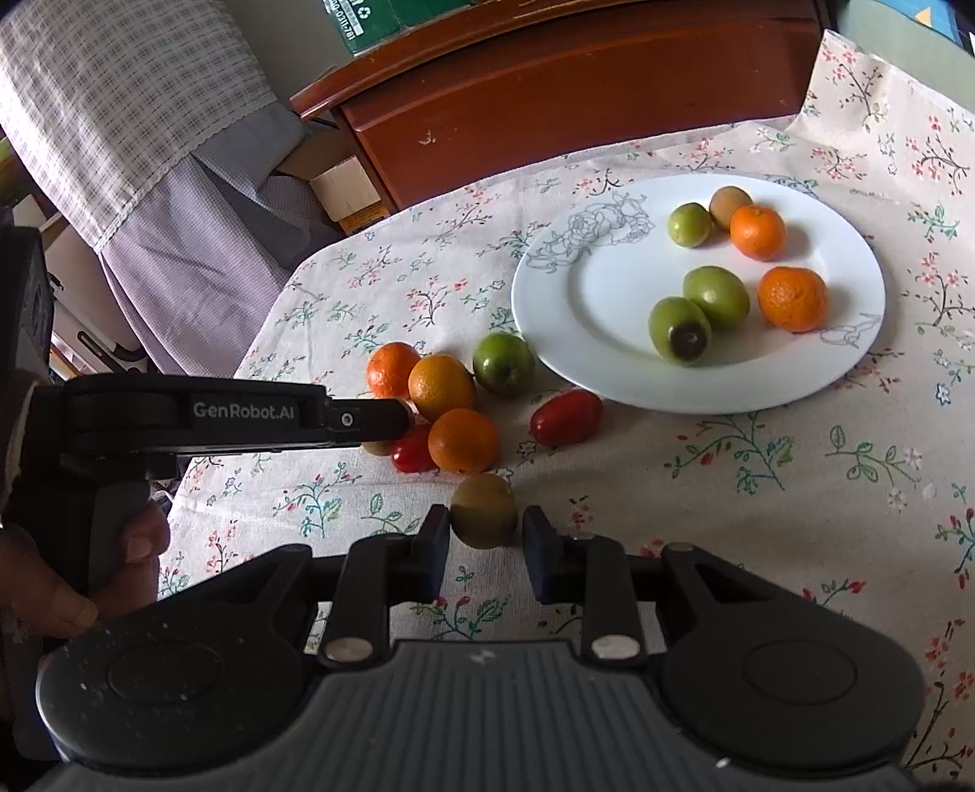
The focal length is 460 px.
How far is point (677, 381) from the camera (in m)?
0.173
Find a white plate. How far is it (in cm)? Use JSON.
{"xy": [590, 279], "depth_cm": 24.6}
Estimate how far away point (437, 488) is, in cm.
20.2
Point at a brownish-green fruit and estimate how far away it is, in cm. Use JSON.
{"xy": [482, 504], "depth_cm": 14.0}
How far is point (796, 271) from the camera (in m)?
0.155
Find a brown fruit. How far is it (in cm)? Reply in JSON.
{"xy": [729, 199], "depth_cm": 21.1}
